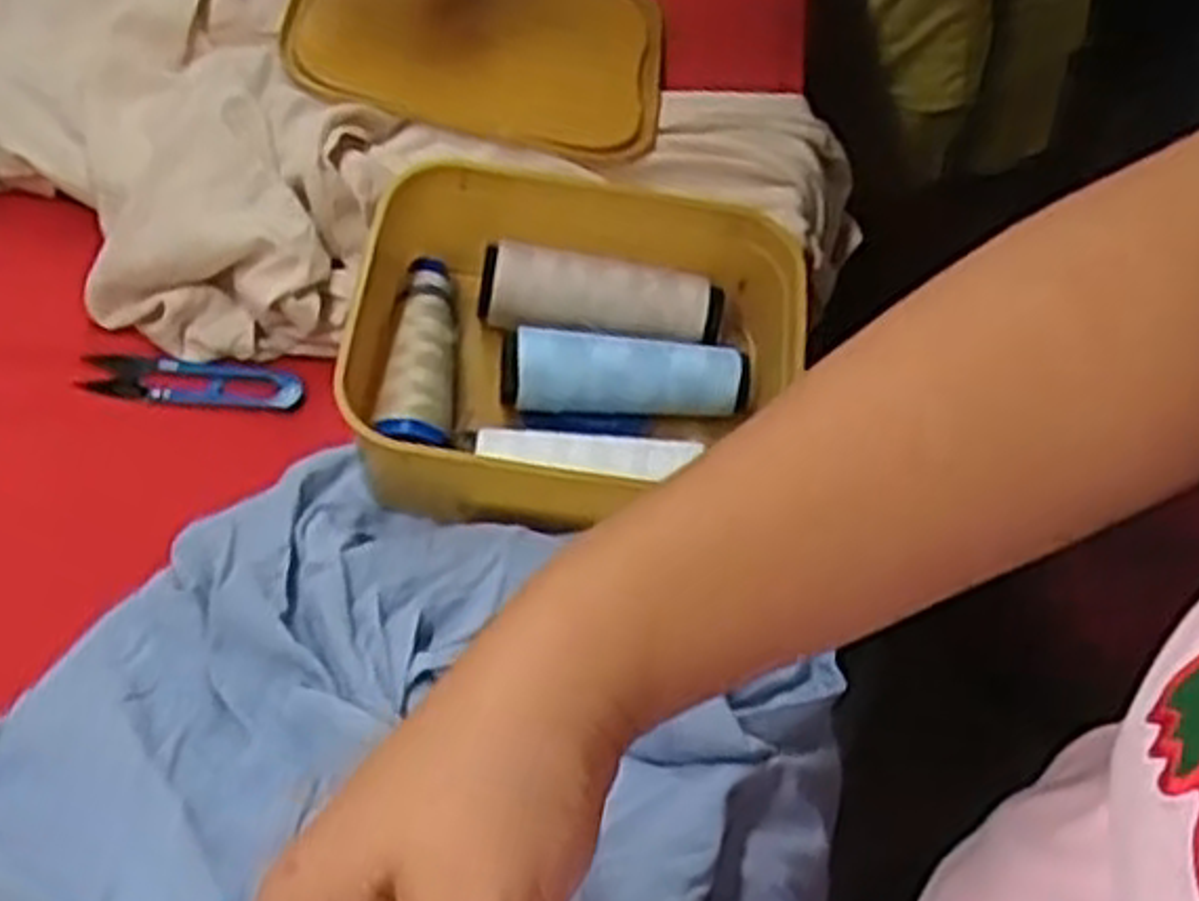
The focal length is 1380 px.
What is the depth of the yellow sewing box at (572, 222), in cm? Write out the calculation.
Opposite edges: (339, 343), (808, 343)
Physical span ≈ 21.3 cm
Span in pixels = 808 − 339 = 469 px
Depth = focal length × physical span ÷ span in pixels = 1380 × 21.3 ÷ 469 = 62.7 cm
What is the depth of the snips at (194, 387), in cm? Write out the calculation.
Opposite edges: (85, 375), (305, 393)
Physical span ≈ 10.3 cm
Span in pixels = √((305 − 85)² + (393 − 375)²) = 221 px
Depth = focal length × physical span ÷ span in pixels = 1380 × 10.3 ÷ 221 = 64.3 cm
